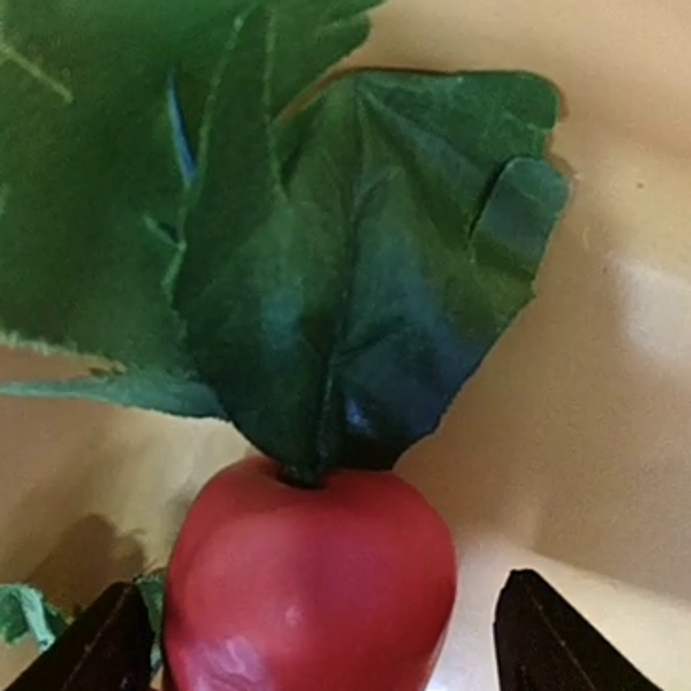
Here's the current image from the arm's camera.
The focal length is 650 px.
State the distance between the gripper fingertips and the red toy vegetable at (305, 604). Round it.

3 cm, roughly.

